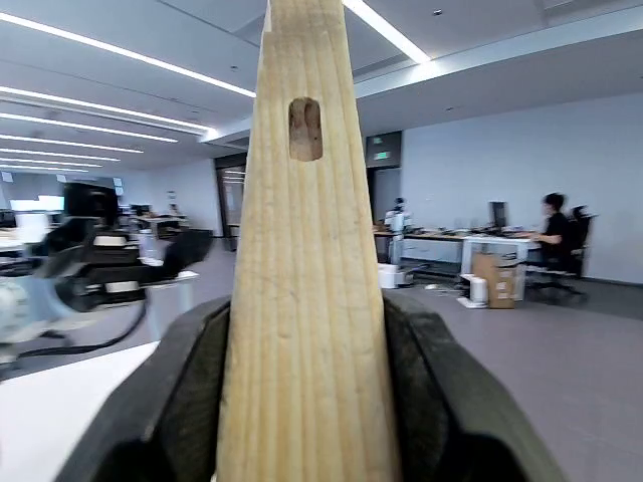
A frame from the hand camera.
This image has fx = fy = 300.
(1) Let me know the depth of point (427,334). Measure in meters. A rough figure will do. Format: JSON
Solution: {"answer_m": 0.07}
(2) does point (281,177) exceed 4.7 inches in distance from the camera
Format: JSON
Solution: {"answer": false}
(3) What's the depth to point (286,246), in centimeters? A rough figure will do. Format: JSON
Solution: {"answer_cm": 8}
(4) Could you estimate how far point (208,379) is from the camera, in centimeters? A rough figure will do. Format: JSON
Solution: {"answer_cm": 7}
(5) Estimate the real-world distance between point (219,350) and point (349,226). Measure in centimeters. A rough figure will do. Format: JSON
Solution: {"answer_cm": 5}
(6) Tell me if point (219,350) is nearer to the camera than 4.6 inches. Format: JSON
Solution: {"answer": true}
